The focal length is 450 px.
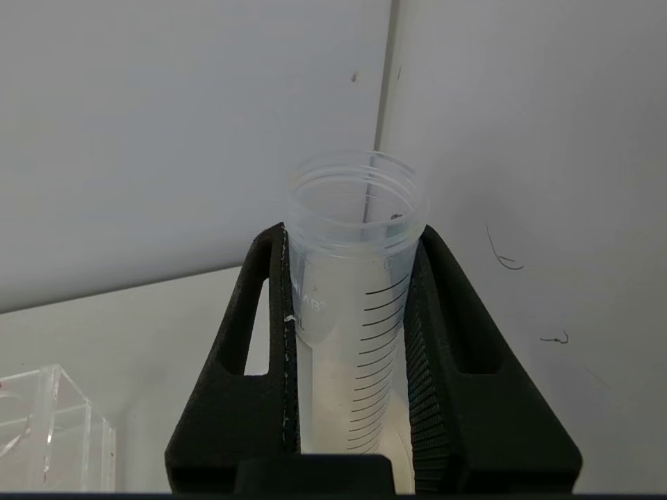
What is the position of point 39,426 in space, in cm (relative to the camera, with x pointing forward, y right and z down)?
(17.0, -11.6, 7.0)

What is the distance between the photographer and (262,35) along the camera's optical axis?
0.758 feet

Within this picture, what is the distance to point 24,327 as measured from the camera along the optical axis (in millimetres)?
282

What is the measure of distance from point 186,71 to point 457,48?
5.25 inches

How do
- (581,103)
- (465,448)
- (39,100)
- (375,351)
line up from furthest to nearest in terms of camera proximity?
1. (39,100)
2. (375,351)
3. (581,103)
4. (465,448)

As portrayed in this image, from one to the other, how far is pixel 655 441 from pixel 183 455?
144mm

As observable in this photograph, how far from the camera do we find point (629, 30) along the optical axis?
5.03 inches

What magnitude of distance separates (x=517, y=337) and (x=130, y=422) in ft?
0.678

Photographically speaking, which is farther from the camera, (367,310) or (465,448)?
(367,310)

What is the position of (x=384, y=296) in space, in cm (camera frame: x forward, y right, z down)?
(15.4, 1.7, 1.6)

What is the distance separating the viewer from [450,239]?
24.5cm

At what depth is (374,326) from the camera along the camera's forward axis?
0.161 m

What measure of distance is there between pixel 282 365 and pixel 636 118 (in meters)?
0.119

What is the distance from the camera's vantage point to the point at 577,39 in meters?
0.144

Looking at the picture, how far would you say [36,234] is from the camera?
0.268 m

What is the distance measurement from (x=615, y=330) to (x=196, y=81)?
0.218m

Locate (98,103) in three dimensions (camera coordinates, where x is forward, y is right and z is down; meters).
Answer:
(0.226, -0.121, -0.075)

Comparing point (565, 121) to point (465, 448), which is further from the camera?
point (565, 121)

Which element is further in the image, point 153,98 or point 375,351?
point 153,98

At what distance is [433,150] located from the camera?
0.242 m

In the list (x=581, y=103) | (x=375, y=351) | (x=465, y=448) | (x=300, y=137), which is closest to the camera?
(x=465, y=448)

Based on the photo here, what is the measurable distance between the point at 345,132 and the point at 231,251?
11.9 centimetres

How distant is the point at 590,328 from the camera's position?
0.162m
